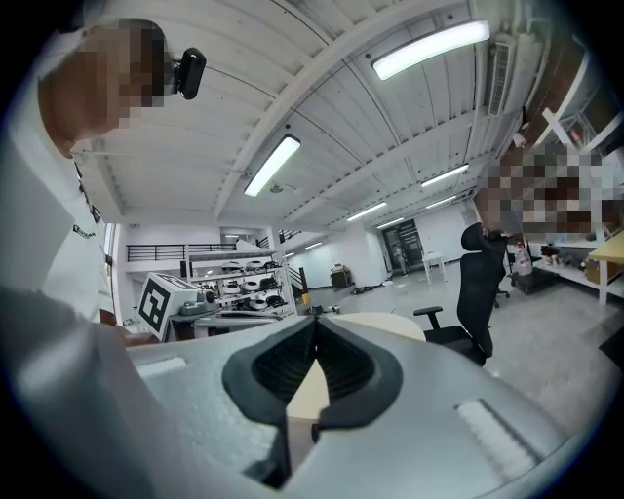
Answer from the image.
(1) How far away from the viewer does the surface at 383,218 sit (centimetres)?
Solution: Around 496.4cm.
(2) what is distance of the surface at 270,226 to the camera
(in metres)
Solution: About 3.621m from the camera.
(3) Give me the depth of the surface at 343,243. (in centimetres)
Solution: About 510.3cm.
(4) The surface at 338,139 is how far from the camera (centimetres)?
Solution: I'd say 177.0cm.
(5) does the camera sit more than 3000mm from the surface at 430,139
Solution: No.
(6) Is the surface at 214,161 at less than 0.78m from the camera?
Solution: No.
